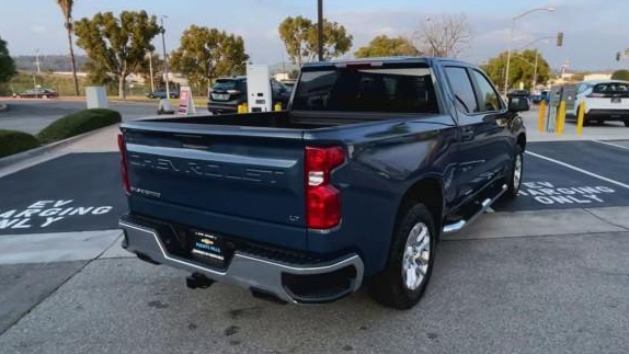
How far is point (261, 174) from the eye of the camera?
2.57 m

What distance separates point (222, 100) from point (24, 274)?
13.9 m

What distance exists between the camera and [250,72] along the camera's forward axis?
1433 centimetres

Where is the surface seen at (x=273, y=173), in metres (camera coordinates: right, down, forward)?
(-0.23, -0.02, 2.54)

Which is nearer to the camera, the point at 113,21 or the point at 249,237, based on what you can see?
the point at 249,237

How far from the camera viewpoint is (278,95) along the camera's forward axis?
62.7ft

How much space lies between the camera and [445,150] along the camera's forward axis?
367cm

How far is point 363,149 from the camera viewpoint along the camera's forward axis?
2664 mm

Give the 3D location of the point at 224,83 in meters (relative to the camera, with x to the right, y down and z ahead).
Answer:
(-3.51, -3.62, 17.99)

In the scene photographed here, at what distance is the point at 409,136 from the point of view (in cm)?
313

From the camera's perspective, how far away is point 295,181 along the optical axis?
249cm

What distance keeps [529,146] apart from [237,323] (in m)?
10.5

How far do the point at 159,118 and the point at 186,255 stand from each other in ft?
3.88

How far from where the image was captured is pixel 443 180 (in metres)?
3.65

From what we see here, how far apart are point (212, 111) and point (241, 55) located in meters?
36.8

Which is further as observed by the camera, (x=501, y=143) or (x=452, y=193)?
(x=501, y=143)

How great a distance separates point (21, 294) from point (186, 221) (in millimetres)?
1900

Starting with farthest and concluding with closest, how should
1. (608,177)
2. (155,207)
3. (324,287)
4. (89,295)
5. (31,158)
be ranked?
(31,158), (608,177), (89,295), (155,207), (324,287)

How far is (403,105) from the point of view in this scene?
4122 mm

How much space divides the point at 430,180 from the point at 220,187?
1619 millimetres

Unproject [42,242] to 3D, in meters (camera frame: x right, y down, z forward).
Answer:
(-2.96, 0.71, 5.03)

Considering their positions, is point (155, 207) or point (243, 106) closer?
point (155, 207)

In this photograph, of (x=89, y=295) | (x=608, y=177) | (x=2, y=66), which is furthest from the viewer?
(x=2, y=66)
